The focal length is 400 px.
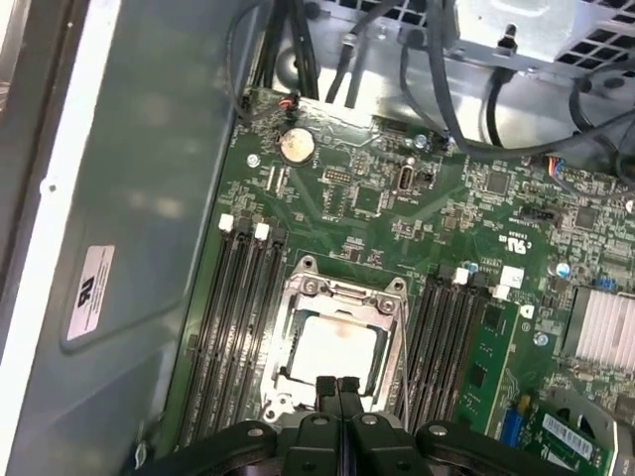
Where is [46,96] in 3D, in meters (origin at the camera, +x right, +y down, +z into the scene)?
(-0.060, -0.032, 0.087)

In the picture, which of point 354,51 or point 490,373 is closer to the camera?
point 490,373

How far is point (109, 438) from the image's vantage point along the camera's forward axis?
0.575 feet

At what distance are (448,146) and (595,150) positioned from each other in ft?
0.327

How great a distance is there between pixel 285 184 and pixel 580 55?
19.2 centimetres

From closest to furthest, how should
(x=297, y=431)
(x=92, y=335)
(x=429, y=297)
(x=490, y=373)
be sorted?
(x=297, y=431) → (x=92, y=335) → (x=490, y=373) → (x=429, y=297)

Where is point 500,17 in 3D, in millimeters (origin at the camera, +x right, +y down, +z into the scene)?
(74, -90, 155)

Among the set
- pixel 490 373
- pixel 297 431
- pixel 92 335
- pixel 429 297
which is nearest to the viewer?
pixel 297 431

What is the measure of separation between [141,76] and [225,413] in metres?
0.192

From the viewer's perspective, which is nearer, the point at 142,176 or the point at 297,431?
the point at 297,431

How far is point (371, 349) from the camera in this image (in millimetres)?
229

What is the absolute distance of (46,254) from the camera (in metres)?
0.087

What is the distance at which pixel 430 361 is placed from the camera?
0.234 meters

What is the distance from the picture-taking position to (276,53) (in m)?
0.251

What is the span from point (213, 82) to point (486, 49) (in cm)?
12.2

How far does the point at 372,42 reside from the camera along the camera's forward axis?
250mm

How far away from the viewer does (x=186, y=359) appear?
0.235 meters

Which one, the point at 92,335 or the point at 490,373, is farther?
the point at 490,373

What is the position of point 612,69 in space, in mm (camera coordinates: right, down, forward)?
(176, -102, 230)

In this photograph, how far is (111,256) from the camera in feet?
0.435

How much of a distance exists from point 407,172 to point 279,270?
0.094 metres

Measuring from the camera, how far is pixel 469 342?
0.232 m

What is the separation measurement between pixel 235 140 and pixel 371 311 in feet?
0.426
